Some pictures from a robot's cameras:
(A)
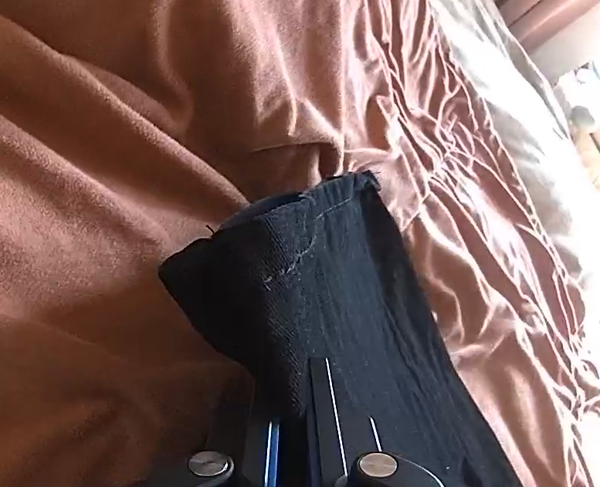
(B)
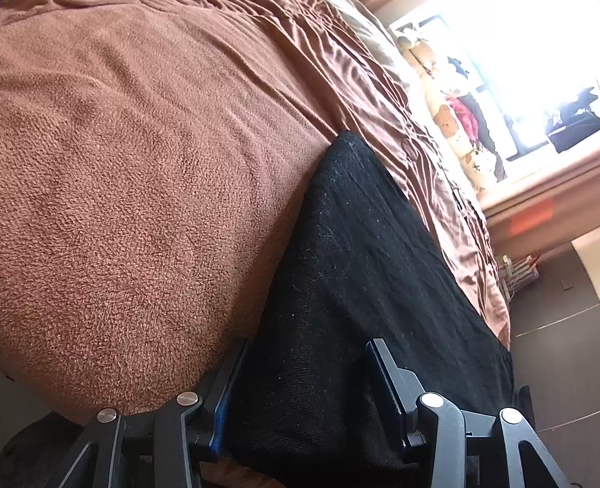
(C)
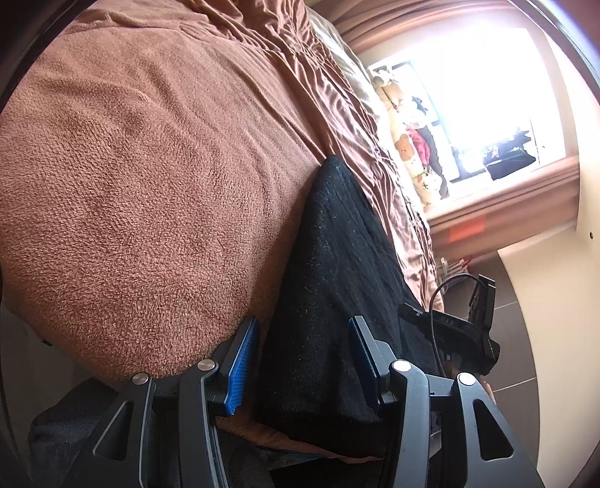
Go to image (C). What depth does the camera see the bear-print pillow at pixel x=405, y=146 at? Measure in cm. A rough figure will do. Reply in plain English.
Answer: Roughly 145 cm.
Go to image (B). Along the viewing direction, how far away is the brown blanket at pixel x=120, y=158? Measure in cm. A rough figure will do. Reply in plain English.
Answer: 10 cm from the camera.
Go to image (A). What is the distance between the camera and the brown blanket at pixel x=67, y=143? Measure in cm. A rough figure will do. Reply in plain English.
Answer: Roughly 21 cm.
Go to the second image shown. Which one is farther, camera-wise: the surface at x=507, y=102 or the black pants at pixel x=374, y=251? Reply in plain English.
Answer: My answer is the surface at x=507, y=102.
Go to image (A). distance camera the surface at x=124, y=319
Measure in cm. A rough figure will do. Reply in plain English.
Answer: That's 20 cm.
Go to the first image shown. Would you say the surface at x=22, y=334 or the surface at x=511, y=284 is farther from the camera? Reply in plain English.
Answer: The surface at x=511, y=284, I'd say.
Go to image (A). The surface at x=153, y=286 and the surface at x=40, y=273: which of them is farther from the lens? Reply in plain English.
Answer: That would be the surface at x=153, y=286.
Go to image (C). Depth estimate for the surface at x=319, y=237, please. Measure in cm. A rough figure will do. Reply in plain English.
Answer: Around 16 cm.
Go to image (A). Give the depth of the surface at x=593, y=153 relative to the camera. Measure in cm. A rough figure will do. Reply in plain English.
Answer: That's 120 cm.
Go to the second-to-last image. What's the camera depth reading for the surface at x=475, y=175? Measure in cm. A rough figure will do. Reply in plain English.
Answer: 155 cm, roughly.
